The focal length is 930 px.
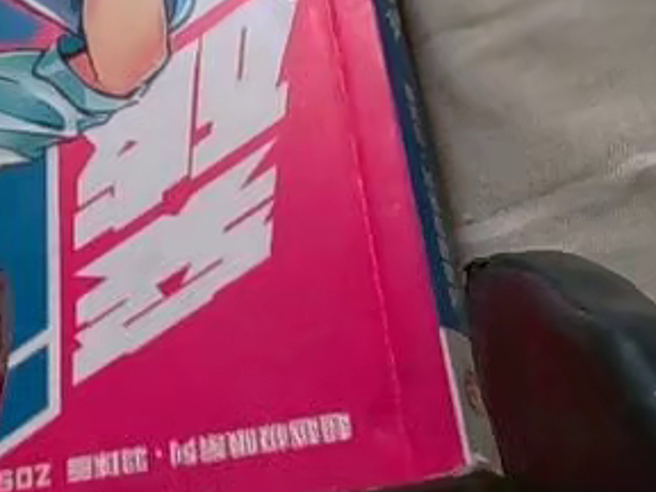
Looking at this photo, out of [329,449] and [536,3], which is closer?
[329,449]

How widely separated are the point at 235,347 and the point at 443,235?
0.097 ft

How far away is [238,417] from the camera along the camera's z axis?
0.11m

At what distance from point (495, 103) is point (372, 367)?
0.04 meters

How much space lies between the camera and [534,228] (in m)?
0.12

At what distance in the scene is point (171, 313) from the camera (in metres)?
0.12

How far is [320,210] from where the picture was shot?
119 millimetres

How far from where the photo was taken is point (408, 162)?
4.64 inches

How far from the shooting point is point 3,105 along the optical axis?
137mm

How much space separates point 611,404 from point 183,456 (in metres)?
0.06

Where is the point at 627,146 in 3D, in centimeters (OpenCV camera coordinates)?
(3.7, -1.2, 11.9)

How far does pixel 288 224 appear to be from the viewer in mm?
119

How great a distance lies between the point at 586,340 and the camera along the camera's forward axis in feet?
0.26

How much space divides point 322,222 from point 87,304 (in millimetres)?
34

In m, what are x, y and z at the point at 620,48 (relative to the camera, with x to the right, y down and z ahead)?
(0.038, -0.026, 0.123)

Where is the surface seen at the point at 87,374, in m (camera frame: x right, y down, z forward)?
(-0.032, 0.017, 0.119)

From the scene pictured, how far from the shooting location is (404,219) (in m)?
0.12

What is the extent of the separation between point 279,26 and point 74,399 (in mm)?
60

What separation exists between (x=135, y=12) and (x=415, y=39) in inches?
1.68
